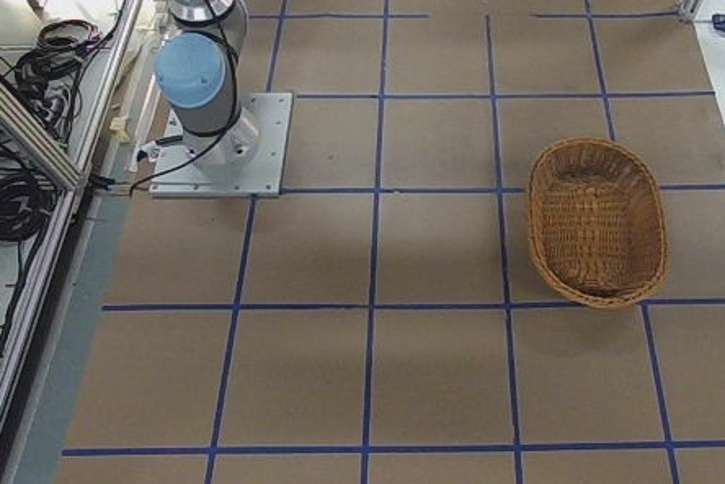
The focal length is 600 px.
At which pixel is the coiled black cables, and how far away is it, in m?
(15, 208), 1.990 m
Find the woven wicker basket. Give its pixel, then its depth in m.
(596, 206), 1.141 m
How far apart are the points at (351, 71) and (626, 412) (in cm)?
89.5
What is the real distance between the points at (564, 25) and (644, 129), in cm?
33.4
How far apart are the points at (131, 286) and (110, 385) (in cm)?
17.5
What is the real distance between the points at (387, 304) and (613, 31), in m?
0.84
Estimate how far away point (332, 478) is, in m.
0.93
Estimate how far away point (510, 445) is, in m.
0.95
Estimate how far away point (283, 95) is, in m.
1.30
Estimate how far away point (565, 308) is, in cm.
105.9
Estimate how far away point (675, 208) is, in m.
1.16
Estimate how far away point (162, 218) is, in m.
1.16
